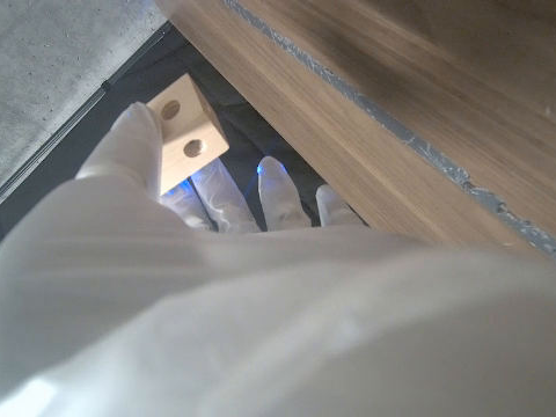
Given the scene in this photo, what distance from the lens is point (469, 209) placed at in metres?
0.225

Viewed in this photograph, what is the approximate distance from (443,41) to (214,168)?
5.26 inches

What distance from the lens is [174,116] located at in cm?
11.9

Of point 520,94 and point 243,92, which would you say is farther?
point 243,92

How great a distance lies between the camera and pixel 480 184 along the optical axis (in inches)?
7.84

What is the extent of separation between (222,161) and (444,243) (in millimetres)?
431

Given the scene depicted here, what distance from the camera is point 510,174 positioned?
0.570ft

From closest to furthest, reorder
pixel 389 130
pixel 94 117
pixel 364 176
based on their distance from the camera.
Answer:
pixel 389 130 < pixel 364 176 < pixel 94 117

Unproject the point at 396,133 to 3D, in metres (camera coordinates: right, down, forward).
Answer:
(0.097, -0.057, 0.234)

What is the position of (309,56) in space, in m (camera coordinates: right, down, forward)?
(0.029, -0.136, 0.261)

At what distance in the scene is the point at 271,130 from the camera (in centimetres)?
56.4

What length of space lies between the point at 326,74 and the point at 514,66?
15.1 cm

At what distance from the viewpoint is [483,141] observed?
0.173 metres

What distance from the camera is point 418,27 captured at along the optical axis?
0.155 meters

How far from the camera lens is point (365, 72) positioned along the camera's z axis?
21.4 cm

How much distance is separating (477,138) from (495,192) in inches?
1.63

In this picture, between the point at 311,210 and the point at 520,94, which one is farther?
the point at 311,210

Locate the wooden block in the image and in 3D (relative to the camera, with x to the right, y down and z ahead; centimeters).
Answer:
(188, 133), at (-4.1, -3.1, 11.4)
